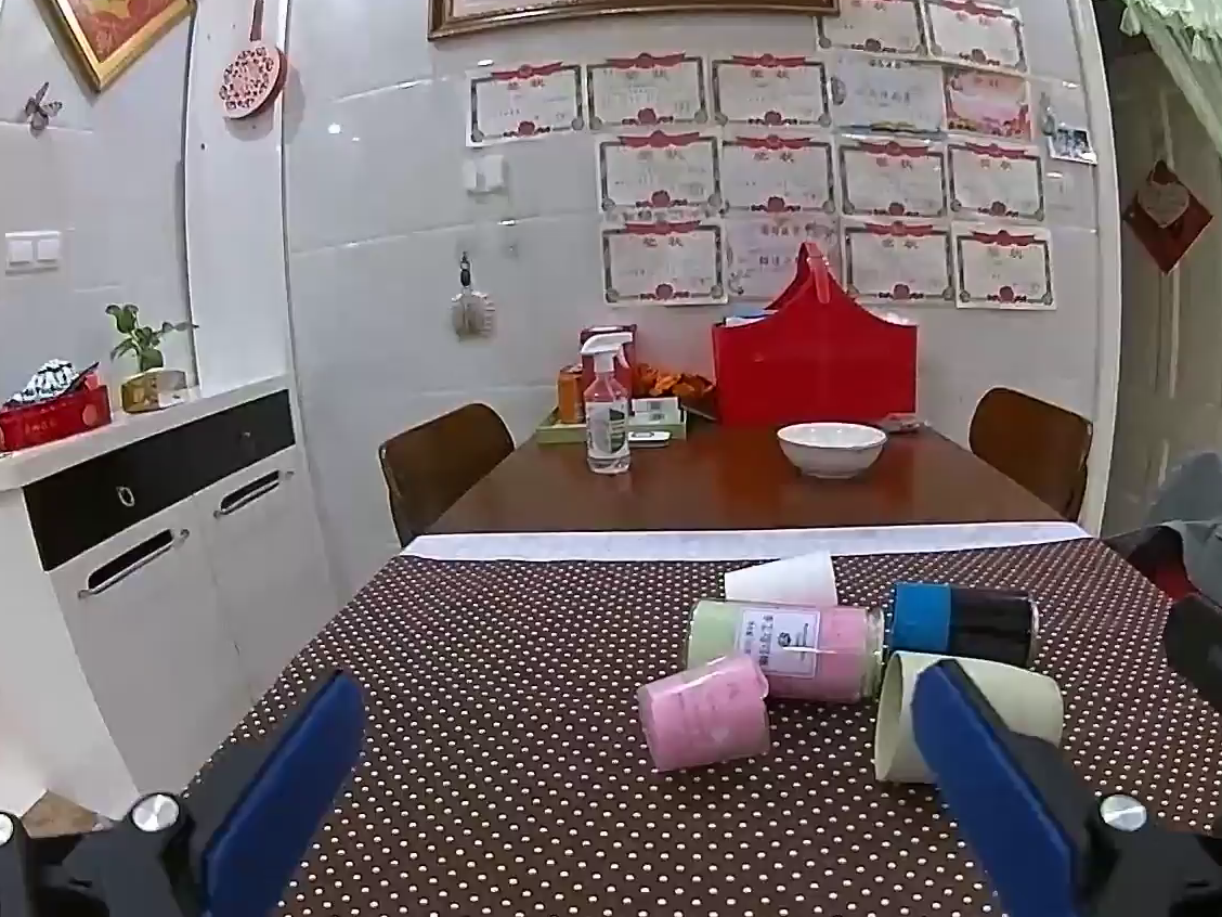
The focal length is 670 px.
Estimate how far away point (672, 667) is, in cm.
50.6
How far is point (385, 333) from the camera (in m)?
1.553
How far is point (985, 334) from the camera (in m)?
1.416
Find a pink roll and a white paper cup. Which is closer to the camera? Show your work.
Pink roll: pixel (704, 712), depth ≈ 36.8 cm
White paper cup: pixel (801, 580), depth ≈ 50.7 cm
Comparison: 36.8 < 50.7
Closer to the camera: pink roll
